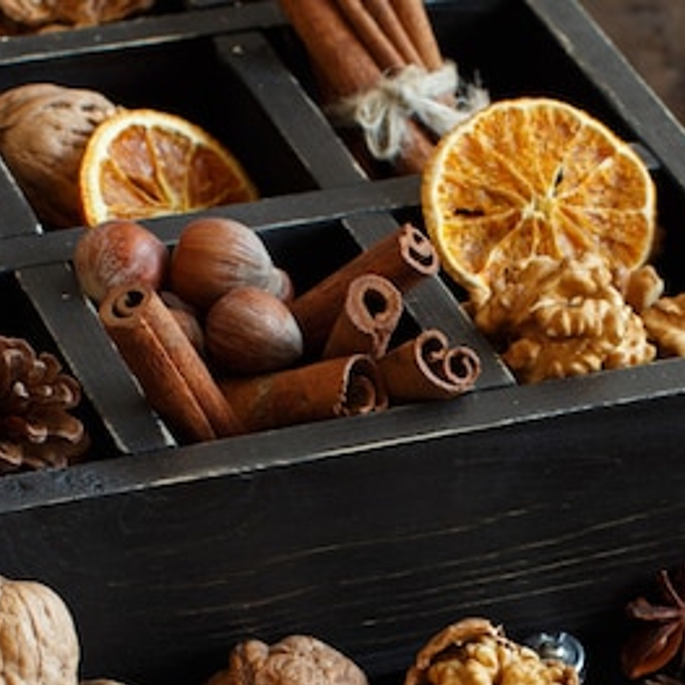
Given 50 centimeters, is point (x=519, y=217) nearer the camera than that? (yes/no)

no

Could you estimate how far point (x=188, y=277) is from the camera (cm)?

82.1 centimeters

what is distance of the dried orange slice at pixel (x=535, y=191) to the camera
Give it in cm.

85.0 centimeters

